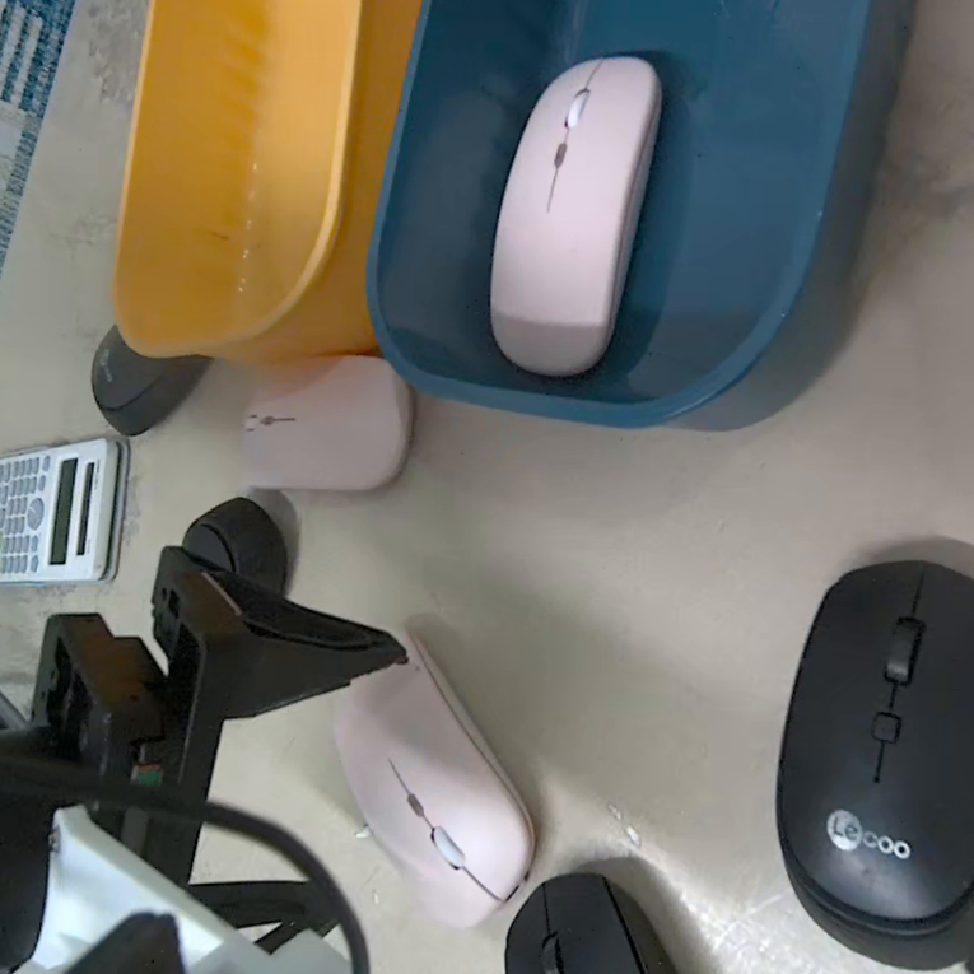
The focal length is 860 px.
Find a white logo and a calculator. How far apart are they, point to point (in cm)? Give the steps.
White logo: pixel (846, 832), depth ≈ 22.0 cm
Calculator: pixel (47, 492), depth ≈ 52.6 cm
Offset in the image plane ≈ 40.1 cm
Depth offset = 52.6 − 22.0 = 30.6 cm
Straight-line distance = √(offset in the image plane² + depth offset²) = √(40.1² + 30.6²) = 50.4 cm
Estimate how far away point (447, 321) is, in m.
0.32
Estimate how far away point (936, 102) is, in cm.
26.4
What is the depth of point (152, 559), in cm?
47.8
